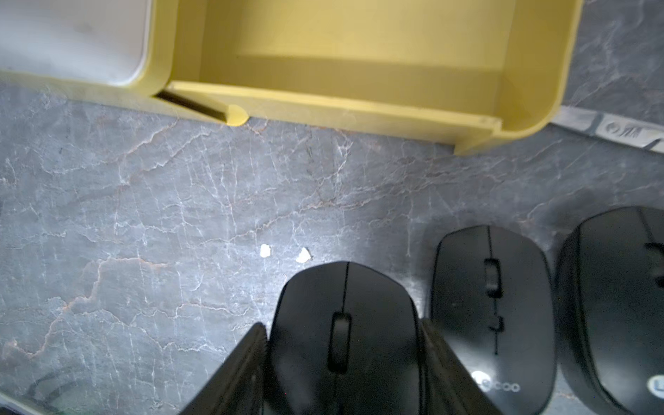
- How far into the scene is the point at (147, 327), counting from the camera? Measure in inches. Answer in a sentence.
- The point at (147, 327) has a depth from the camera of 8.2 in.
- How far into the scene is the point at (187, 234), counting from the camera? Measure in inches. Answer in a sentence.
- The point at (187, 234) has a depth from the camera of 7.5 in.
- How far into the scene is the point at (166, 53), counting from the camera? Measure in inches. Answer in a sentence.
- The point at (166, 53) has a depth from the camera of 4.1 in.
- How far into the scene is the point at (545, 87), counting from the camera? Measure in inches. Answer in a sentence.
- The point at (545, 87) has a depth from the camera of 3.3 in.
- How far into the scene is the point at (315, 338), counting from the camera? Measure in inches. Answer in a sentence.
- The point at (315, 338) has a depth from the camera of 3.1 in.
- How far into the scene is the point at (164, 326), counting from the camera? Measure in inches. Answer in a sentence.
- The point at (164, 326) has a depth from the camera of 8.0 in.
